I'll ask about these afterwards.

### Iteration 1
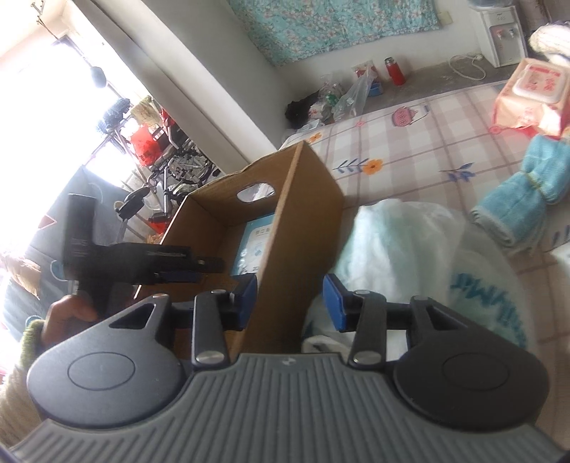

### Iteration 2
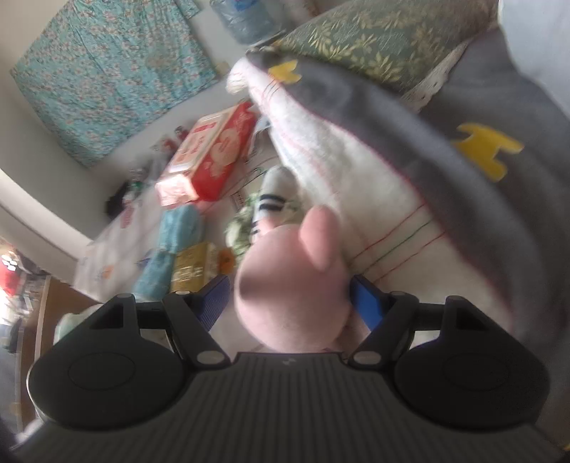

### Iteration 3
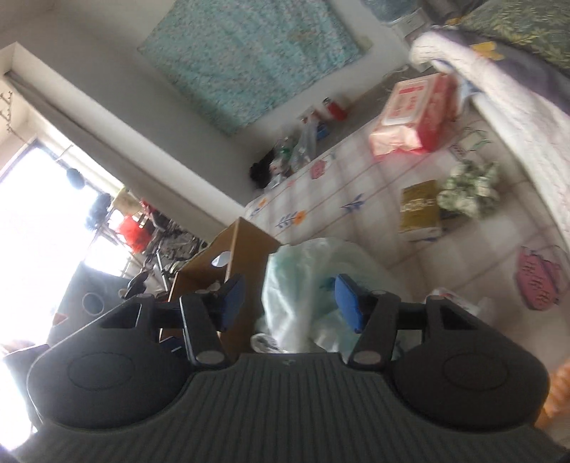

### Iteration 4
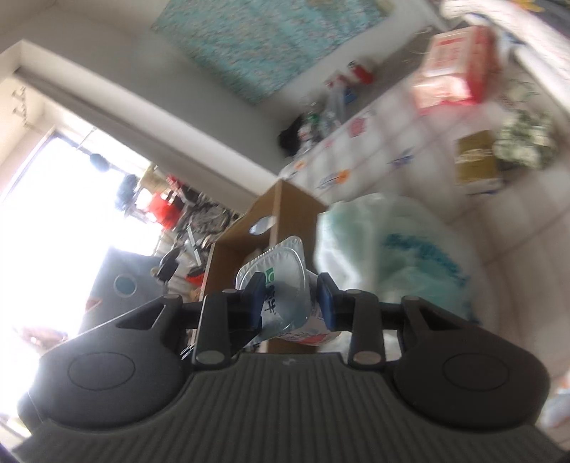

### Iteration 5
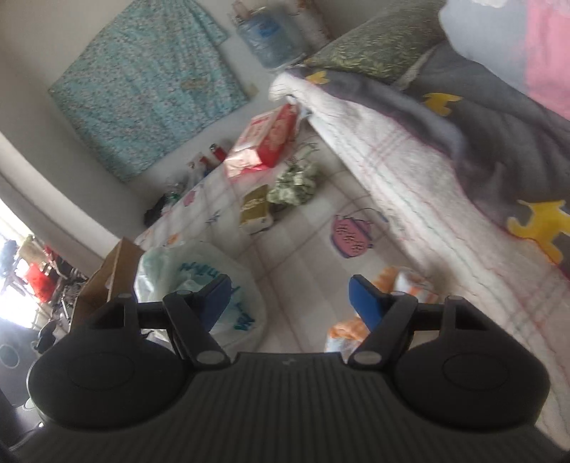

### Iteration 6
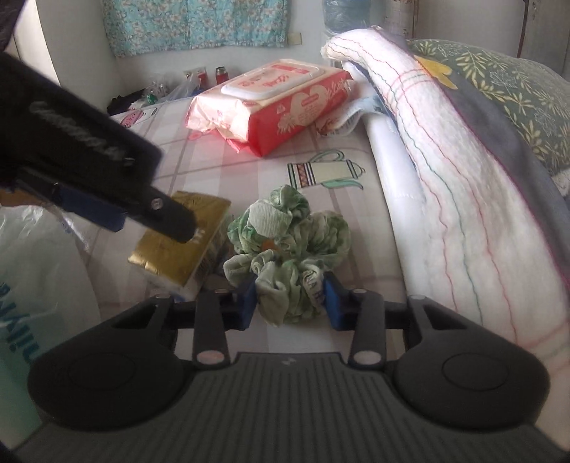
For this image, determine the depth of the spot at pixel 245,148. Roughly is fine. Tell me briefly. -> That's 0.3m.
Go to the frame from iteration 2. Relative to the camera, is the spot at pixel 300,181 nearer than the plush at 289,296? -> no
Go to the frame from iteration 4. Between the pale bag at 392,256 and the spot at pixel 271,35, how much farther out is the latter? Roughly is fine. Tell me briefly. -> The spot at pixel 271,35 is 1.2m farther back.
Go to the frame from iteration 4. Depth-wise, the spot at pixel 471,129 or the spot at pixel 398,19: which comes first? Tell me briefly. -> The spot at pixel 471,129, I think.
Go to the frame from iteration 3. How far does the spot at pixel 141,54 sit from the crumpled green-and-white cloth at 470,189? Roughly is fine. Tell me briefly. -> It comes to 2.2m.
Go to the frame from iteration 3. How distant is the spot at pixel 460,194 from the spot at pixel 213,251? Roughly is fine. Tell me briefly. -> Estimated: 0.5m.
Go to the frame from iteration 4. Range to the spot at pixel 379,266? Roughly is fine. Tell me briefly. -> Depth: 0.3m.
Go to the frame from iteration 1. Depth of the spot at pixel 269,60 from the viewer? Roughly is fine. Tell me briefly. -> I'd say 1.7m.
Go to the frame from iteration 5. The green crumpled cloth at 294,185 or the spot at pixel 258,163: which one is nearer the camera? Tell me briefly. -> The closer one is the green crumpled cloth at 294,185.
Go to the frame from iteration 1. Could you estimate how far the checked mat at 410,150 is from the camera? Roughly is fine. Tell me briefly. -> It's roughly 0.4m from the lens.
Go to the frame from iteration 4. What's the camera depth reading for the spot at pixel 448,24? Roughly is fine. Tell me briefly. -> Roughly 1.0m from the viewpoint.
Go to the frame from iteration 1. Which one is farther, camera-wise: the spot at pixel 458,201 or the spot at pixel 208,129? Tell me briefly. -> My answer is the spot at pixel 208,129.
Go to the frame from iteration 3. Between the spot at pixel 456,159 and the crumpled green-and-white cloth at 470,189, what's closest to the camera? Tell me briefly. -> The crumpled green-and-white cloth at 470,189, by the look of it.
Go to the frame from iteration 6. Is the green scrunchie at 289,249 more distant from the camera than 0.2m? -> no
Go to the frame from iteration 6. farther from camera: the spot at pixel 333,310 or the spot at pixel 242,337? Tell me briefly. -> the spot at pixel 242,337
